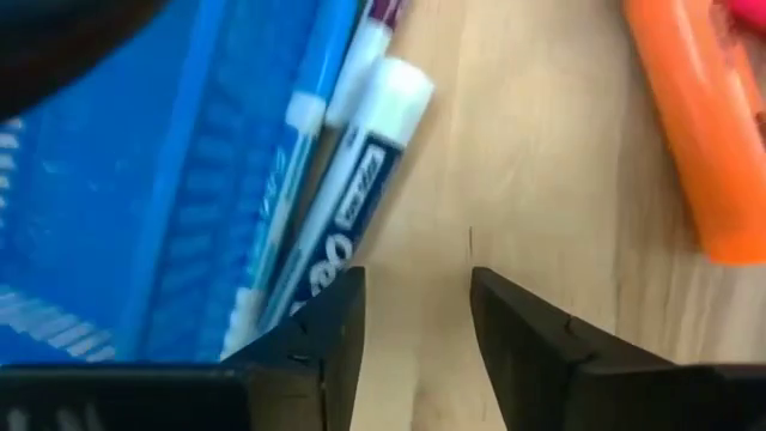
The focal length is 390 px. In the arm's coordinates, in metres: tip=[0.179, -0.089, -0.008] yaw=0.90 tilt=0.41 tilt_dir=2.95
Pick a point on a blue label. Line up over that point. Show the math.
Blue label: at (353, 210)
Spot straight below the gripper: (423, 284)
Gap right in the picture ≈ -0.018 m
Gap up in the picture ≈ 0.021 m
Picture right, in the arm's axes = (cos(yaw), sin(yaw)) = (cos(0.90), sin(0.90)) = (0.622, 0.783)
Picture up, in the arm's axes = (-sin(yaw), cos(yaw)) = (-0.783, 0.622)
Move = gap right × picture right + gap up × picture up = -0.018 × (0.622, 0.783) + 0.021 × (-0.783, 0.622) = (-0.028, -0.001) m
New position = tip + move = (0.179, -0.089) + (-0.028, -0.001) = (0.151, -0.090) m
Length of the move = √((-0.028)² + (-0.001)²) = 0.028 m
Lined up already (within 0.02 m)? 0.028 ≥ 0.02, so no
